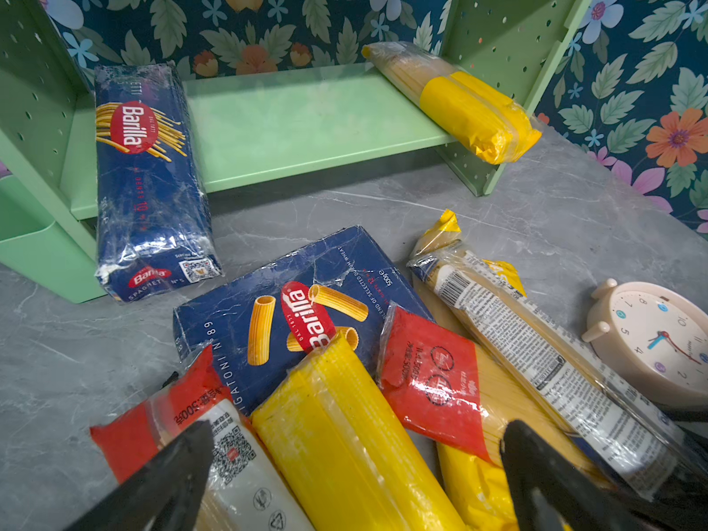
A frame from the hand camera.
Which half, top or bottom, does the dark blue spaghetti box seen at 154,224 occupy after the frame is given a three-quarter turn anticlockwise?
Answer: top
If the yellow bag seen at 470,109 were pushed sideways toward the image's nearest edge, would it go right or left?
Answer: right
If one sentence says the dark blue spaghetti box seen at 154,224 is not left of centre and another says the dark blue spaghetti box seen at 154,224 is not right of centre, which sentence is wrong, the second or the first?
Answer: the first
